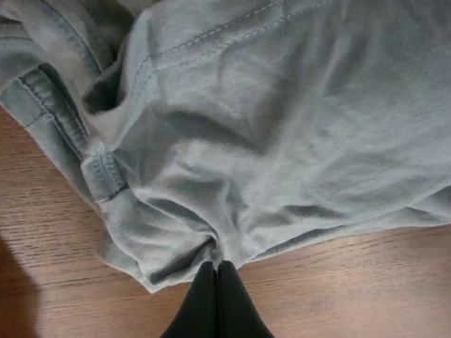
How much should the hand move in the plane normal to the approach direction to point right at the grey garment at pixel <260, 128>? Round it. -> Right 0.02 m and up 0.03 m
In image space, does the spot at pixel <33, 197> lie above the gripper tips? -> Yes
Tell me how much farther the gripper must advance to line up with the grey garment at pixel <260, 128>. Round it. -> 0.04 m
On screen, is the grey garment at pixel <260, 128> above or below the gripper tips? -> Above
